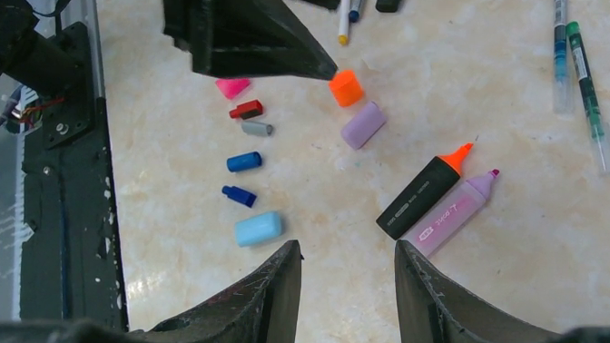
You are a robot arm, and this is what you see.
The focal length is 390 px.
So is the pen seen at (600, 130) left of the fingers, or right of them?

right

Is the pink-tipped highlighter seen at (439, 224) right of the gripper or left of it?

right

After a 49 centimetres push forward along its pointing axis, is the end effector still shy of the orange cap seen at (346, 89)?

no

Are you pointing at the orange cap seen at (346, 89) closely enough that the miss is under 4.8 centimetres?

no

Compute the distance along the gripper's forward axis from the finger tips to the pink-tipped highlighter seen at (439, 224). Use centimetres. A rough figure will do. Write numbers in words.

ten centimetres

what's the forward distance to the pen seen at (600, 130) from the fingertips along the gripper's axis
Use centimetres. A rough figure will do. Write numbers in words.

fifteen centimetres

